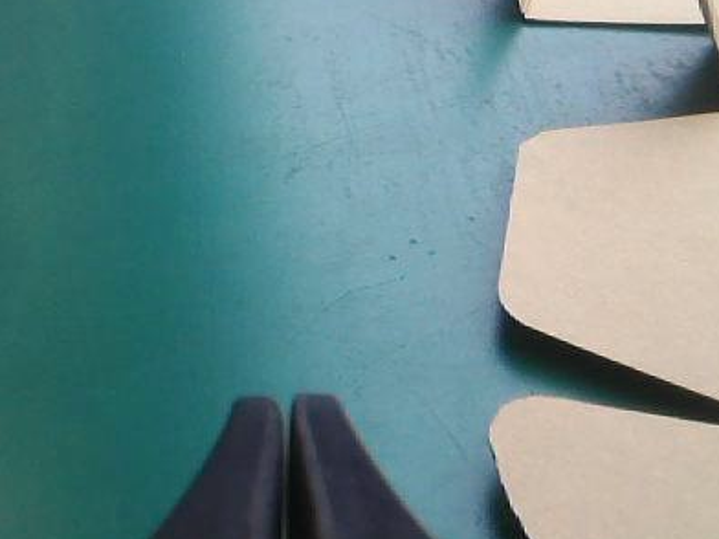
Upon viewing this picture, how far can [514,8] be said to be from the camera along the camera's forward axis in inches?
21.23

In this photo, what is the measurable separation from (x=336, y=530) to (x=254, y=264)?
311 millimetres

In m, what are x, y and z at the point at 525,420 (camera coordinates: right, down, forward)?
(0.057, 0.052, 0.325)

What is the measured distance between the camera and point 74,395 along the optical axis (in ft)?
1.134

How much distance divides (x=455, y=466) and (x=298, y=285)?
0.349 ft

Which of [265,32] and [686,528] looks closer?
[686,528]

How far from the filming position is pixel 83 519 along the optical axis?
307 millimetres

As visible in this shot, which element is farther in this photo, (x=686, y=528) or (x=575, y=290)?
(x=575, y=290)

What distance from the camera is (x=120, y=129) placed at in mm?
475

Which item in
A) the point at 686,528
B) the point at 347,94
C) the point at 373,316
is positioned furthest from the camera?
the point at 347,94

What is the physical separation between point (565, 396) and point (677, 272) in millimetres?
80

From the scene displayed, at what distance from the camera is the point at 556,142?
1.445 ft

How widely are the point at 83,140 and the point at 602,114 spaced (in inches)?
10.48

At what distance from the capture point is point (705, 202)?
40.3 centimetres

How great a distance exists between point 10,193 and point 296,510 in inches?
15.19

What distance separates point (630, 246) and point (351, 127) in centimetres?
15.2

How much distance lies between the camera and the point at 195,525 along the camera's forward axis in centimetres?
8.4

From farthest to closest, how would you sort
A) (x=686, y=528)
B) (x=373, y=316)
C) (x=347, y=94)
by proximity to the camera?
(x=347, y=94) > (x=373, y=316) > (x=686, y=528)

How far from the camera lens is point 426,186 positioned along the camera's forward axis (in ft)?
1.392

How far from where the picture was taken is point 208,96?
1.617 ft

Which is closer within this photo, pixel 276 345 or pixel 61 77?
pixel 276 345

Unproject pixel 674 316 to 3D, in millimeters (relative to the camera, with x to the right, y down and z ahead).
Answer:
(118, 17, 357)

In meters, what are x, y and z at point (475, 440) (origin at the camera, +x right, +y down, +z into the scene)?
(0.040, 0.059, 0.322)
